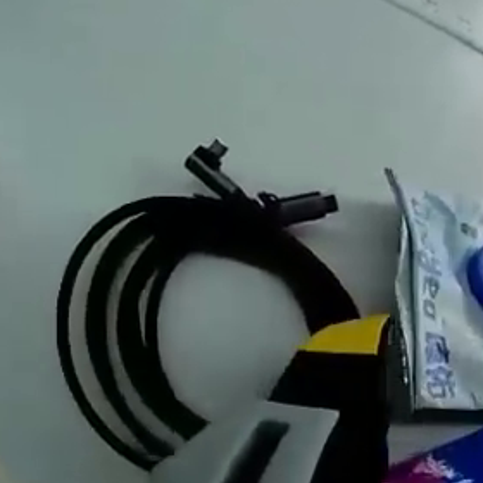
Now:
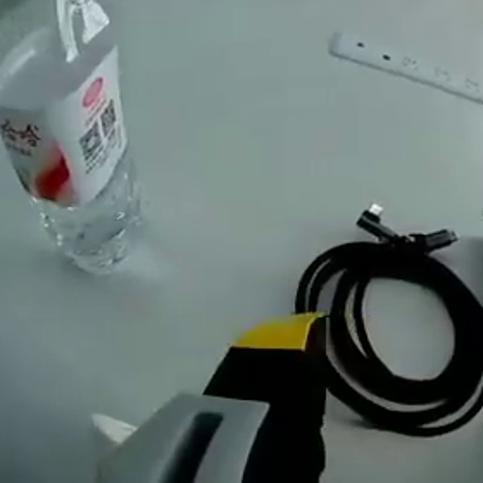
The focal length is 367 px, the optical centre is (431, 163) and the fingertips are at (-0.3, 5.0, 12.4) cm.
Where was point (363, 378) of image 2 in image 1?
[147, 396]
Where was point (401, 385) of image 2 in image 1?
[183, 413]
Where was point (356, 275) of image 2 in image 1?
[166, 249]
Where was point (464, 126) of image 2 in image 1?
[409, 52]
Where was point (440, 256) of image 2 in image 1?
[306, 232]
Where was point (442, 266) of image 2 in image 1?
[305, 249]
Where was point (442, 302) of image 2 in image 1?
[298, 304]
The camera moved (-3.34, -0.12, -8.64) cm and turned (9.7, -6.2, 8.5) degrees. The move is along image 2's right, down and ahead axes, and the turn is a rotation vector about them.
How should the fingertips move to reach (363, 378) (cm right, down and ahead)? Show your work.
Same point in image 1: (147, 396)
Lens distortion: too large to triangulate
Depth by eye: about 15.3 cm
Right of the camera: about -3.3 cm
Down from the camera: about 10.4 cm
Offset = (right, down, depth) - fingertips = (-3.3, 10.4, 15.3) - (-0.3, 5.0, 12.4) = (-3.0, 5.4, 2.9) cm
Would closing now pinch that exact spot? no
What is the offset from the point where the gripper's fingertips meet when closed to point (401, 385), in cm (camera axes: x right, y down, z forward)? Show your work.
Same point in image 1: (183, 413)
Lens distortion: too large to triangulate
Depth by eye: about 15.5 cm
Right of the camera: about -1.5 cm
Down from the camera: about 10.9 cm
Offset = (right, down, depth) - fingertips = (-1.5, 10.9, 15.5) - (-0.3, 5.0, 12.4) = (-1.2, 5.9, 3.1) cm
Would closing now pinch that exact spot? no
